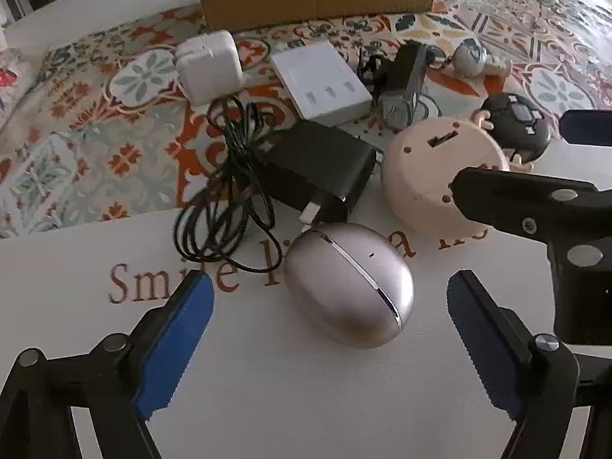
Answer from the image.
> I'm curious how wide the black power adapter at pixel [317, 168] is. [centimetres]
Maybe 5.2 cm.
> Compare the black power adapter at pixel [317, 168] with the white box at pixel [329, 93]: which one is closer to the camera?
Going with the black power adapter.
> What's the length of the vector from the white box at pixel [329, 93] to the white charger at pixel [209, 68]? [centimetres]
Estimated: 8.6 cm.
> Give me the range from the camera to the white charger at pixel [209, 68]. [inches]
The white charger at pixel [209, 68] sits about 8.6 in away.
